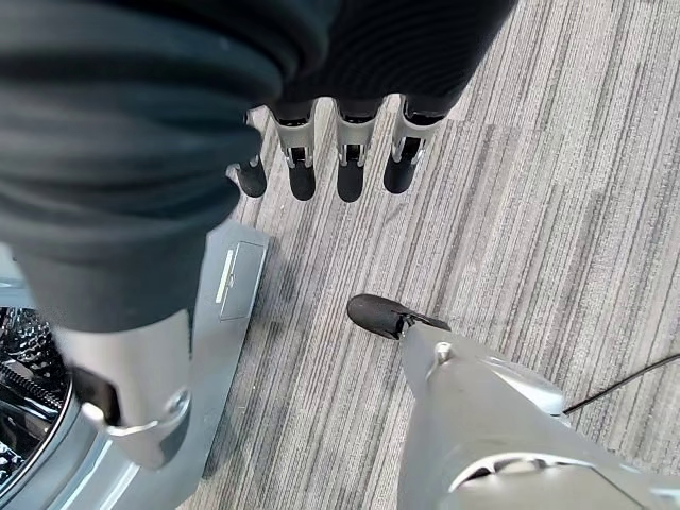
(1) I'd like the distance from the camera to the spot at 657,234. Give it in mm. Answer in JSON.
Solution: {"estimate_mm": 514}
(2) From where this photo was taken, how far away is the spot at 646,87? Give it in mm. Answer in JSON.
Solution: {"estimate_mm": 528}
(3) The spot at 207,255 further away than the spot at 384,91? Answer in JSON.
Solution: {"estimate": true}
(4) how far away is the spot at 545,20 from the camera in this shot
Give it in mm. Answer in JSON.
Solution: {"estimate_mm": 573}
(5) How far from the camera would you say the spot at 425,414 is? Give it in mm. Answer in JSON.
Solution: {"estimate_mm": 183}
